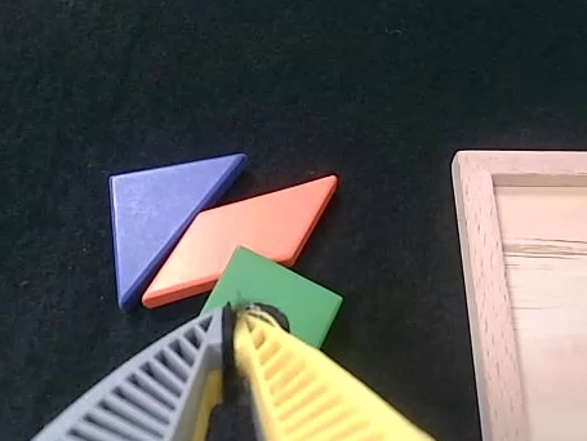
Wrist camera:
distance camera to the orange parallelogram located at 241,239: 18cm
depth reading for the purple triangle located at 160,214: 18cm
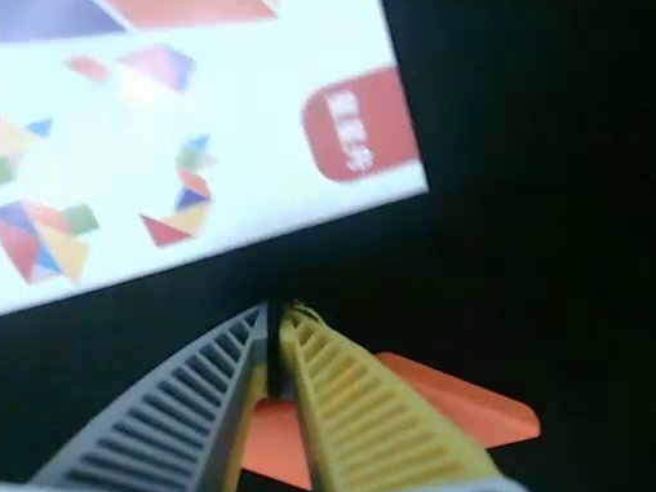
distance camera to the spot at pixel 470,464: 9cm
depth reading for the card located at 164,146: 12cm
